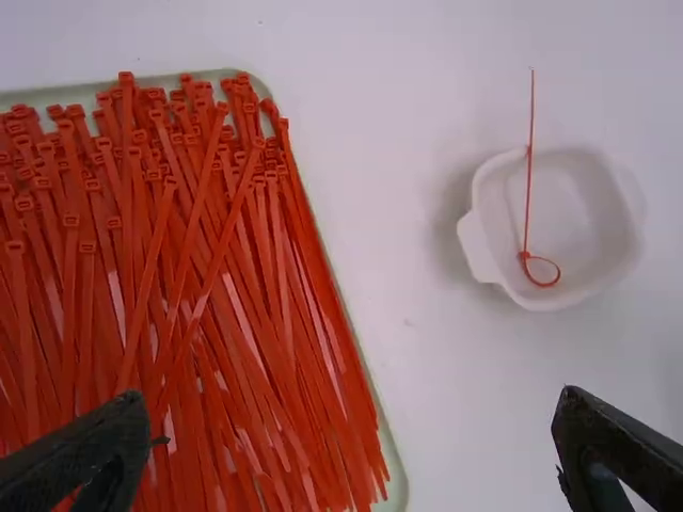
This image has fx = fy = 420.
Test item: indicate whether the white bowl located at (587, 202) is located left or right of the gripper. Right.
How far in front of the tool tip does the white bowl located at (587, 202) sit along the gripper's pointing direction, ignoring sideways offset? ~0.355 m.
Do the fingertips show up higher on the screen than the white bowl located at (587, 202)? No.
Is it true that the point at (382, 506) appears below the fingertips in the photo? Yes.
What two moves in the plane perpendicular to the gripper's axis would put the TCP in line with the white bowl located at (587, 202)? Right: 0.253 m / down: 0.067 m.
